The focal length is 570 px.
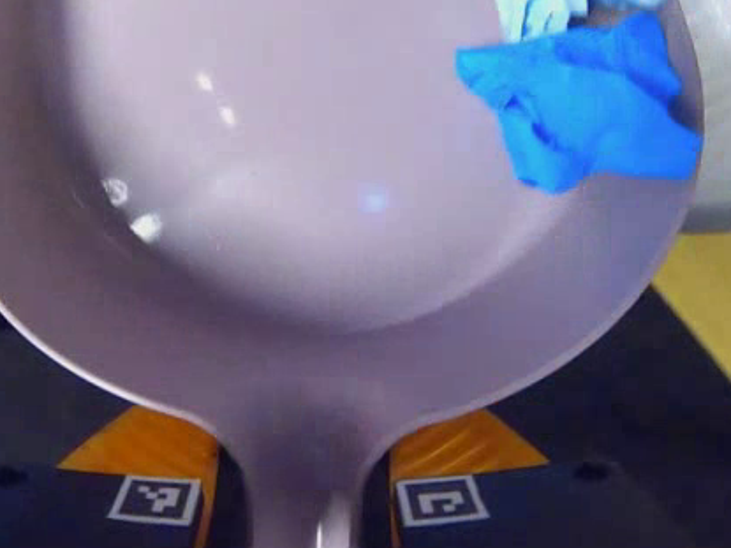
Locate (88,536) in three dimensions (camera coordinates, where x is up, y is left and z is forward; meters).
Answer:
(-0.046, 0.037, 0.066)

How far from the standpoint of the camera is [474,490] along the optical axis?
0.279 feet

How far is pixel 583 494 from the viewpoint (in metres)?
0.080

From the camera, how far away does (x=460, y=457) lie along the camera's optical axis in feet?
0.333

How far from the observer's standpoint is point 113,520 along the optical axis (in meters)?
0.071

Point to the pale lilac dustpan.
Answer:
(268,154)

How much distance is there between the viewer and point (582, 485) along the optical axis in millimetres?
82

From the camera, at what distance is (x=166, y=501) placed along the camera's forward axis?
0.257ft

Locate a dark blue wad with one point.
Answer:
(582,104)

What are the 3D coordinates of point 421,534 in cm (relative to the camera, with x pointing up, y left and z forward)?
(-4.4, -0.9, 7.4)

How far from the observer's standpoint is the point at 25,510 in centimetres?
6.8

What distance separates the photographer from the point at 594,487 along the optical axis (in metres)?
0.081
